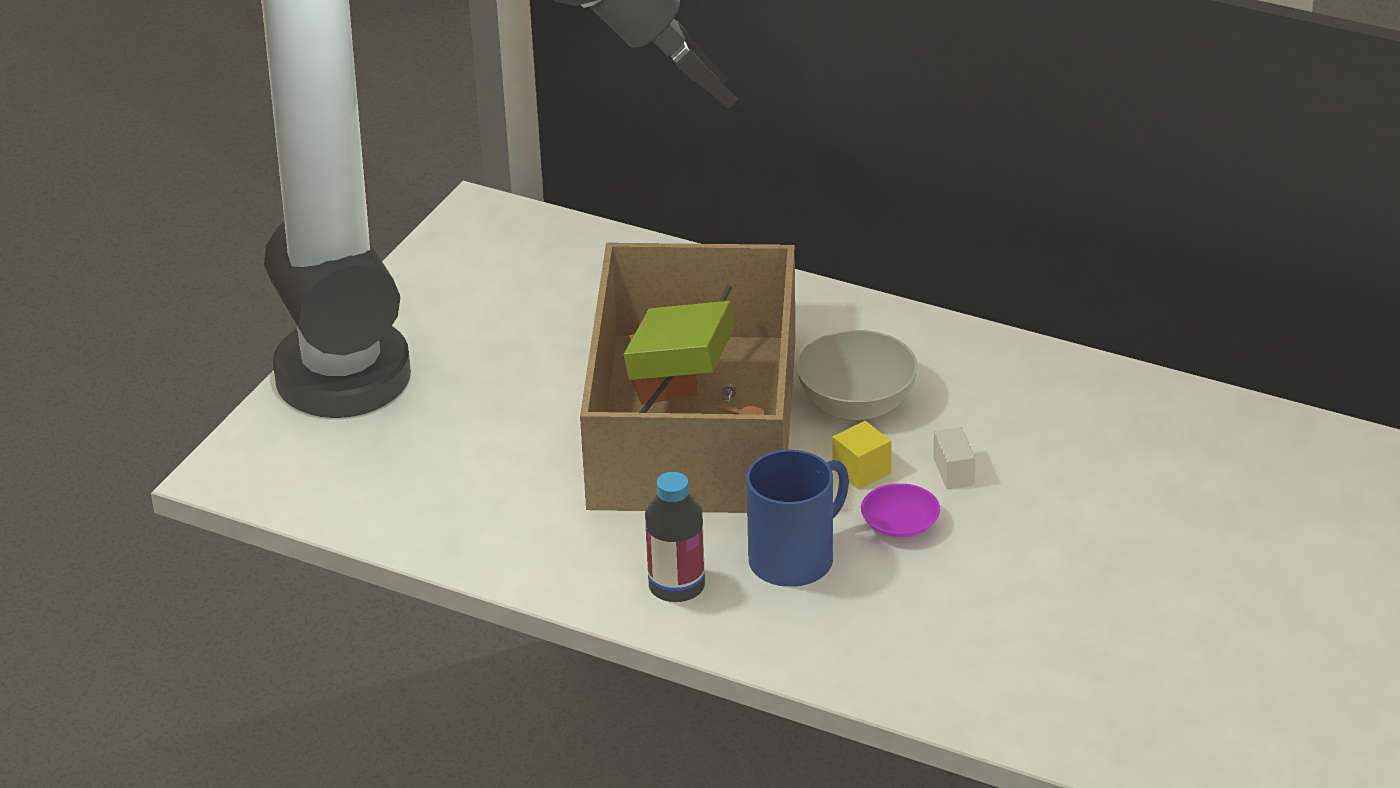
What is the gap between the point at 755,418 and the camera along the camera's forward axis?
310.0cm

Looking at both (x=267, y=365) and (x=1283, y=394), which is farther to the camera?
(x=267, y=365)

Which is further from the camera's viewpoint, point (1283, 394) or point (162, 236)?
point (162, 236)

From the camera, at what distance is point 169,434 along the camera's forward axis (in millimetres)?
4732

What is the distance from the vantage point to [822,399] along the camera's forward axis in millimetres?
3249

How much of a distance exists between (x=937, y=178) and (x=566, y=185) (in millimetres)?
513

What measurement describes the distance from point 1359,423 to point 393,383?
1006 mm

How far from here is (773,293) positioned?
3366 mm

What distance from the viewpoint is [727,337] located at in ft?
10.672

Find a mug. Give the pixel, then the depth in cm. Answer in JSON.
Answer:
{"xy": [792, 516], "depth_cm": 302.7}

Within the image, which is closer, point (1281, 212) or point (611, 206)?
point (1281, 212)

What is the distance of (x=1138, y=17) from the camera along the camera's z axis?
335.0 centimetres

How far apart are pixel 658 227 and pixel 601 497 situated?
2.411 feet

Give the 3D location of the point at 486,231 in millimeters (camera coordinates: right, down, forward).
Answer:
(-242, -184, 3583)

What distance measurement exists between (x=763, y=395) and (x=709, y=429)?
0.724 feet

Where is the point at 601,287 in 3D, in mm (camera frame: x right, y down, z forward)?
(-102, -111, 3283)

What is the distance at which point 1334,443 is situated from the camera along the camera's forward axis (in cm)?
323.5

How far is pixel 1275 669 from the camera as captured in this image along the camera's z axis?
296.8 cm
